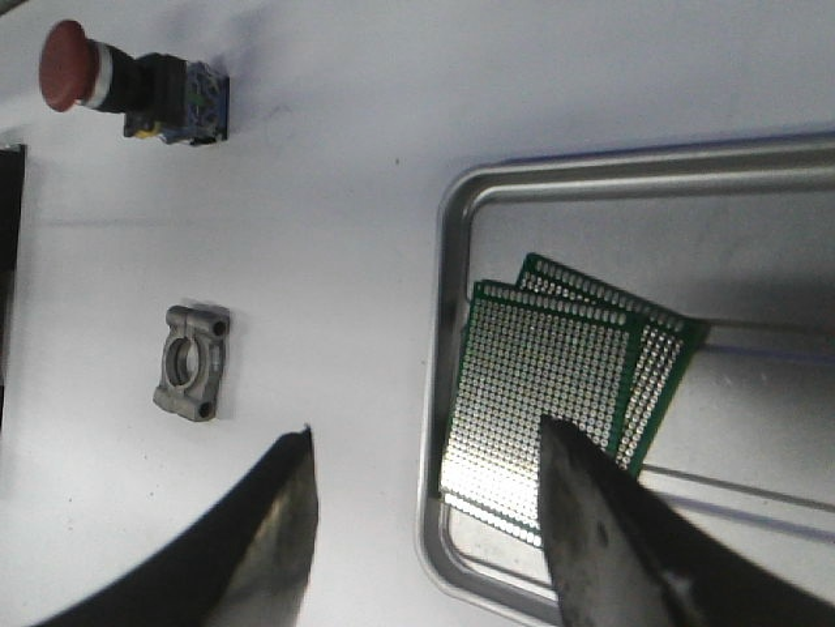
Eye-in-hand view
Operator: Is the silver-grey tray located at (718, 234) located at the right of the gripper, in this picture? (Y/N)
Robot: Y
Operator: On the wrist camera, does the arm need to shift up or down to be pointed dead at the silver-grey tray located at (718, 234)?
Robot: up
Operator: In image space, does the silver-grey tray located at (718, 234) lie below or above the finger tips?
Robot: above
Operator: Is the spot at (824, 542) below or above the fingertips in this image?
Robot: below
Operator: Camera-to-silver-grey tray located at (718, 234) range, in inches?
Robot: about 7.2in
